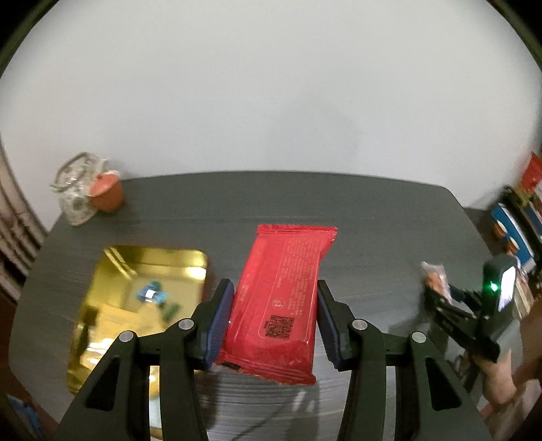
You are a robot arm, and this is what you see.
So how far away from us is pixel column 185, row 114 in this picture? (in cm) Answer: around 35.2cm
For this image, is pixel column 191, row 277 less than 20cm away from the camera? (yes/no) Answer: no
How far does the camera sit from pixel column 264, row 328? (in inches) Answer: around 4.2in
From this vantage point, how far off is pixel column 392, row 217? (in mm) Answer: around 391mm
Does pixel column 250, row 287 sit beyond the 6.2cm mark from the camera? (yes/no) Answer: yes
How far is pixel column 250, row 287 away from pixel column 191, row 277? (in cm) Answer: around 19.0cm
